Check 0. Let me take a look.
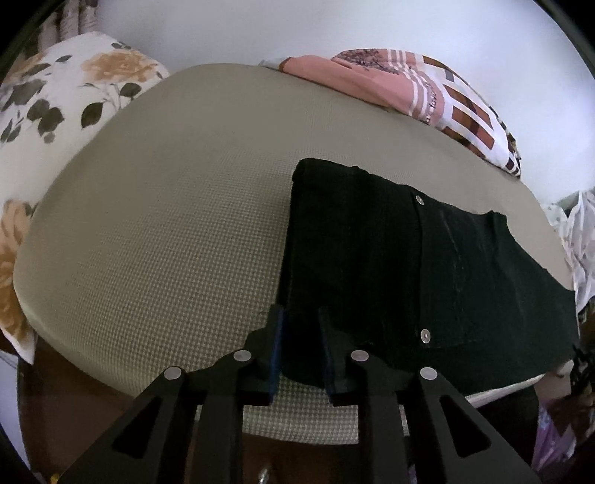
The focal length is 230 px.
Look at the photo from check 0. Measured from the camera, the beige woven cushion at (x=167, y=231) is sixteen centimetres away.
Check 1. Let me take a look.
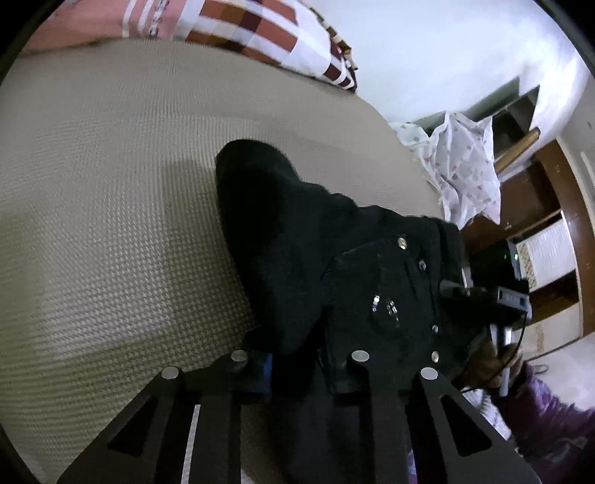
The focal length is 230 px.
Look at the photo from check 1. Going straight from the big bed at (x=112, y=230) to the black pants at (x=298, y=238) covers ten centimetres.
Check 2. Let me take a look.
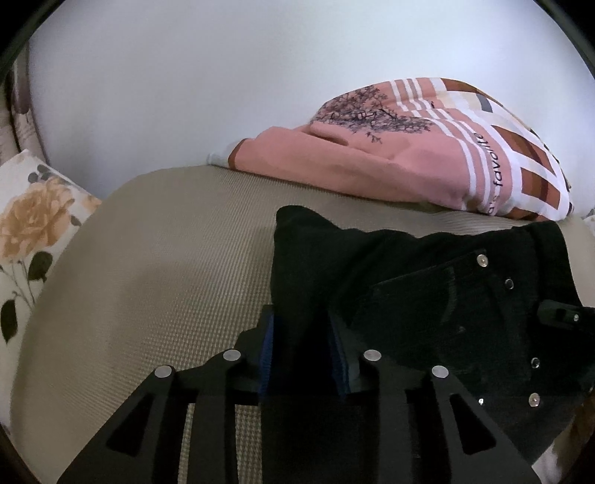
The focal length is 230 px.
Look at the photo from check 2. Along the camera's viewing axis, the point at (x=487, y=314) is ten centimetres out.
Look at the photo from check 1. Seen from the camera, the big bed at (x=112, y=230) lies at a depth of nine centimetres.
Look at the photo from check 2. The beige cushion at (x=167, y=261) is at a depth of nineteen centimetres.
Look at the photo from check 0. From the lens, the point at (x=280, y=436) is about eleven centimetres away.
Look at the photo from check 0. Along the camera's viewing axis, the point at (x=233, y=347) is thirteen centimetres out.
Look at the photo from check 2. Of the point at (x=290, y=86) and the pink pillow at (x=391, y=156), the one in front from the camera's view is the pink pillow at (x=391, y=156).
